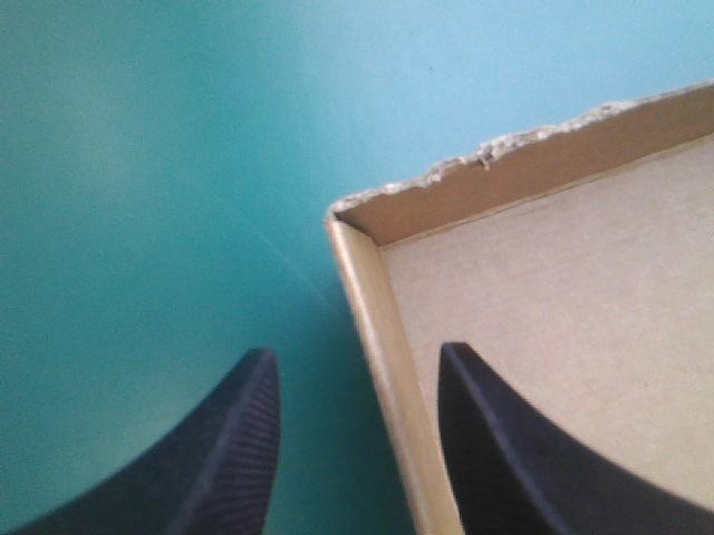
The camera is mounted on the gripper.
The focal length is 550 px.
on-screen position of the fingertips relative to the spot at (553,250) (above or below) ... Below.
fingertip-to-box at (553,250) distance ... 13.0 cm.
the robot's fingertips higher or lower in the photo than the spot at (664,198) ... Lower.
